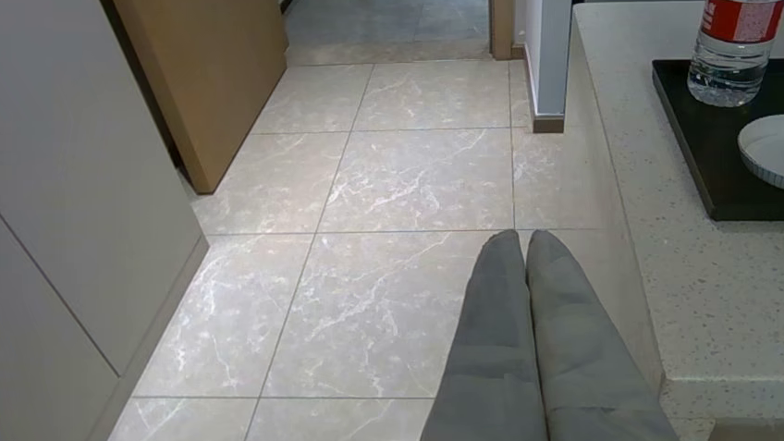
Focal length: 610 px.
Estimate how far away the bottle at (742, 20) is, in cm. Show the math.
Actual span ≈ 6.2 cm
Edges: (703, 11), (776, 29)
Apparent span = sqrt((776 - 703)^2 + (29 - 11)^2) = 75 px
Distance from the camera = focal length * actual span / apparent span = 610 * 6.2 / 75 = 50.4 cm
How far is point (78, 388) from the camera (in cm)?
123.0
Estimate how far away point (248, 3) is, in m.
2.43
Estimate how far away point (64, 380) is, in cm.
118.7
